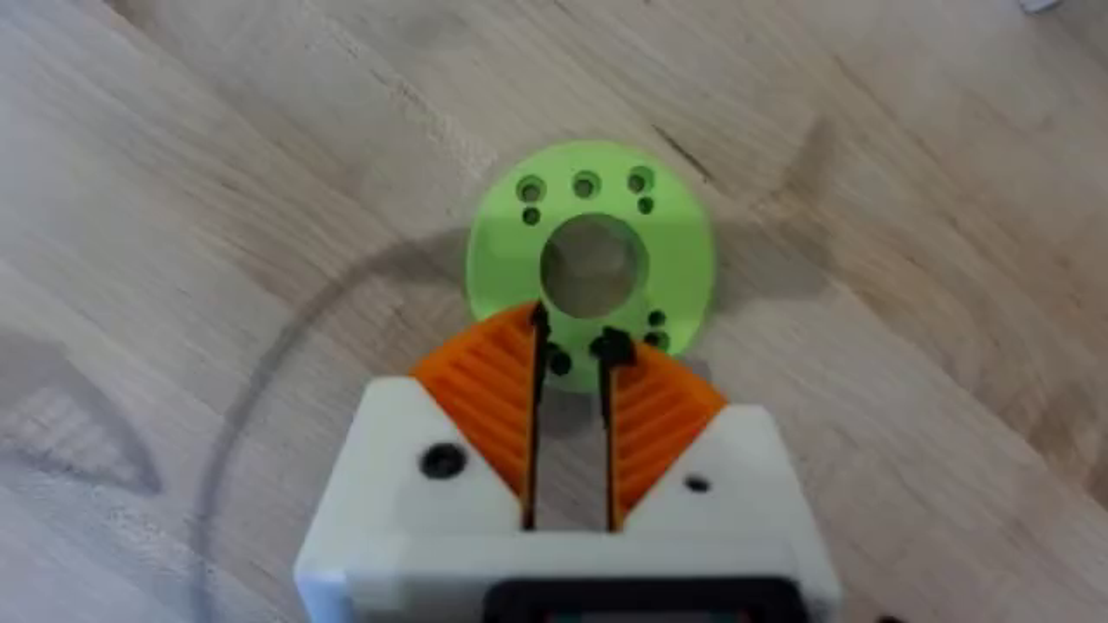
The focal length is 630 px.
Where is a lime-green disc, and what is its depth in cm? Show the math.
Position in the image: (594, 180)
Endpoints: (501, 178), (686, 345)
Size in the image = sqrt((686 - 501)^2 + (345 - 178)^2) = 249 px
Physical size: about 8.1 cm
Distance from the camera = focal length * physical size / size in the image = 630 * 8.1 / 249 = 20.5 cm
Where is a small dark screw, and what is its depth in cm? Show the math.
Position in the image: (444, 459)
Endpoints: (421, 461), (466, 461)
Size in the image = 466 - 421 = 45 px
Physical size: about 1.0 cm
Distance from the camera = focal length * physical size / size in the image = 630 * 1.0 / 45 = 14.0 cm
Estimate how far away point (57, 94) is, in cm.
21.7
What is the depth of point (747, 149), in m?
0.240
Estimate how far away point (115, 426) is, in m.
0.224
